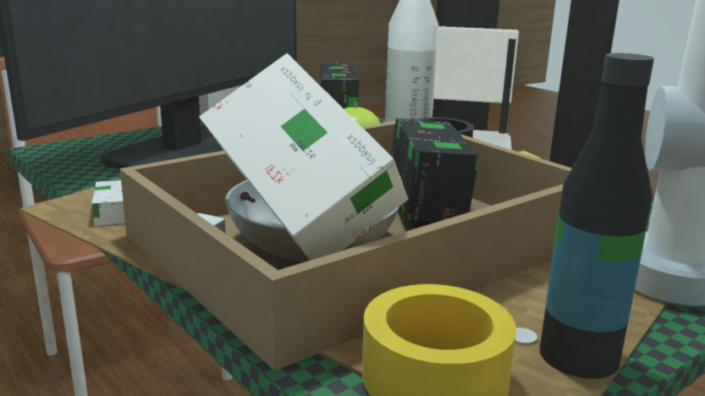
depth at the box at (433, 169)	0.69 m
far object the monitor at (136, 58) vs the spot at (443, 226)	the monitor at (136, 58)
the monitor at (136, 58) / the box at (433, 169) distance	0.43 m
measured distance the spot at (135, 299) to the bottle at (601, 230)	2.04 m
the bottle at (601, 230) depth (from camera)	0.46 m
